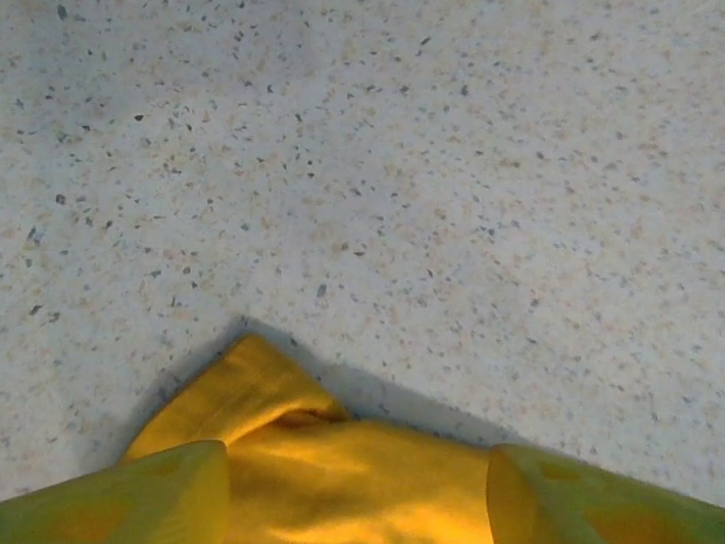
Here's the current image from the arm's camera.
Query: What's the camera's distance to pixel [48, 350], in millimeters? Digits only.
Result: 180
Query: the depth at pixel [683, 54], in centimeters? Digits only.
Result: 26.3
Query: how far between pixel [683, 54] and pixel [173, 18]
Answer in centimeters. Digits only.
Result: 23.7
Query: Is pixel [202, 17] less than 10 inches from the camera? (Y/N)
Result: Y.
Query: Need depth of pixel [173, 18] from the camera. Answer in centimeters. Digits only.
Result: 19.6
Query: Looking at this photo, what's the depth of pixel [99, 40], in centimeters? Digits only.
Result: 18.9
